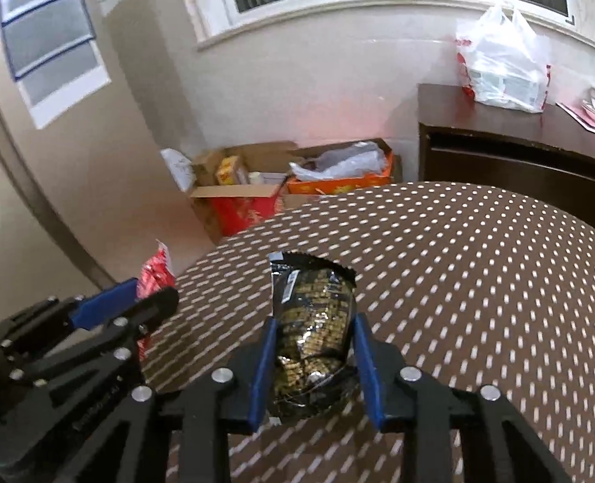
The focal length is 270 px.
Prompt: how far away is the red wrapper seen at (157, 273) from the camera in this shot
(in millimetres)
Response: 137 millimetres

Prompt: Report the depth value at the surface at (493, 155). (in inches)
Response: 16.8 inches

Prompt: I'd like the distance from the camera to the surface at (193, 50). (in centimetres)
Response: 88.5 centimetres

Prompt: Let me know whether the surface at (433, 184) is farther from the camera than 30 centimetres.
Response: No

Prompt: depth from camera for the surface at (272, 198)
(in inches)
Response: 41.4 inches

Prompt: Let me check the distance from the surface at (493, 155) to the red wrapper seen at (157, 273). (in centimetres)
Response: 58.6 centimetres

